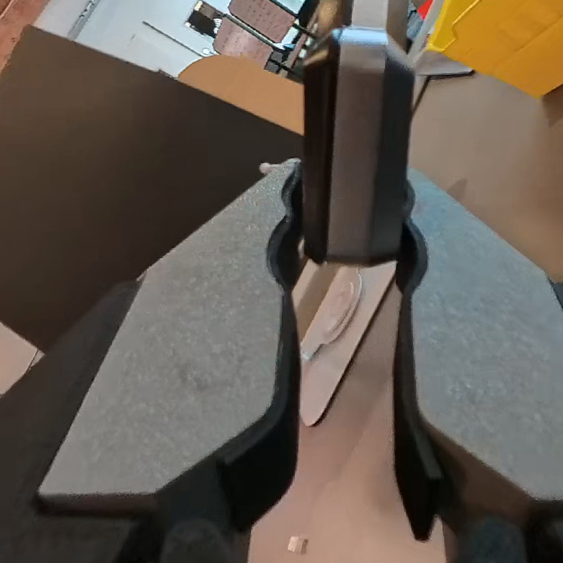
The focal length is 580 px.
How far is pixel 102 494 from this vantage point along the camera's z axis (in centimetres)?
7.0

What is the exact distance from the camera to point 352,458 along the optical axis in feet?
1.56

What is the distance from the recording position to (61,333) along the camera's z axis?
1.889ft

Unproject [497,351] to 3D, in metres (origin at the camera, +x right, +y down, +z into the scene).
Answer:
(0.031, 0.009, 0.080)

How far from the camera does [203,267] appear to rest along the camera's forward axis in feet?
0.33

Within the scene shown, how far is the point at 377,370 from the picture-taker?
50.5cm

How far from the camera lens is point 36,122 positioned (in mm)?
647

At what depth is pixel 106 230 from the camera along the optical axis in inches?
22.86

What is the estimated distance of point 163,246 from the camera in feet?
1.82

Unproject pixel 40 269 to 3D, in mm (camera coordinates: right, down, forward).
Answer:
(-230, -16, 599)

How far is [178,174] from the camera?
56.3 centimetres

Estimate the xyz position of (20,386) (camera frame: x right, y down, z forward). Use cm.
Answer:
(-3.4, 1.3, 8.3)
